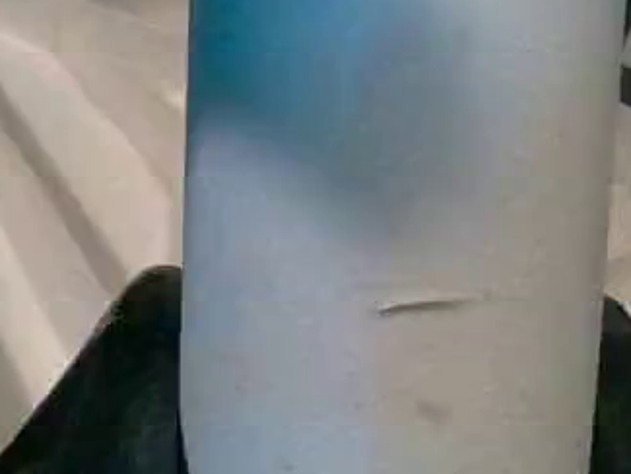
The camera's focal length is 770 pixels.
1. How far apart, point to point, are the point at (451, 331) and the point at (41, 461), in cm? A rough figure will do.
4 centimetres.
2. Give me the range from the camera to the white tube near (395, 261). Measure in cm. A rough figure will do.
7 centimetres.
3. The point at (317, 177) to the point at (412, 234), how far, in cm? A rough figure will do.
1 centimetre.
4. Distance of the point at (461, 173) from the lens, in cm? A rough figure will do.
7 centimetres.
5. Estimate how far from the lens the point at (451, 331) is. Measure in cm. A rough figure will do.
7 centimetres.
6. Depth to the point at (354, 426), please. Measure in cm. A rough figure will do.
7 centimetres.
